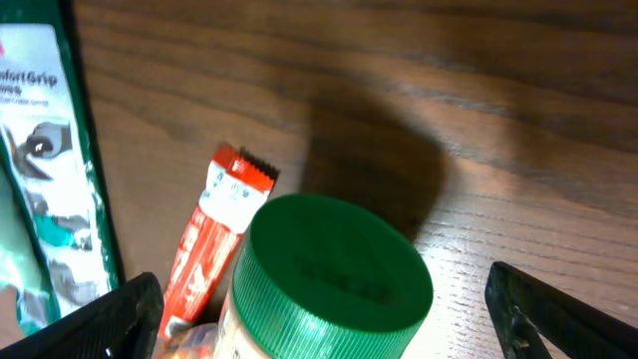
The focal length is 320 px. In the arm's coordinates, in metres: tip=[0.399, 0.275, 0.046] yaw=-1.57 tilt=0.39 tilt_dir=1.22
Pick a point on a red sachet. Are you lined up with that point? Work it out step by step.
Red sachet: pixel (237, 189)
Where the gripper would land: (315, 296)
Gap right in the picture ≈ -0.059 m
Gap up in the picture ≈ 0.011 m
Picture right, in the arm's axes = (cos(yaw), sin(yaw)) = (cos(-1.57), sin(-1.57)) = (0.001, -1.000)
Picture up, in the arm's axes = (-sin(yaw), cos(yaw)) = (1.000, 0.001)
Move = gap right · picture right + gap up · picture up = -0.059 · (0.001, -1.000) + 0.011 · (1.000, 0.001) = (0.011, 0.059) m
Goal = tip + move = (0.399, 0.275) + (0.011, 0.059) = (0.410, 0.334) m
Length of the move = √(0.011² + 0.059²) = 0.060 m
Lined up (within 0.02 m)? 0.060 ≥ 0.02, so no
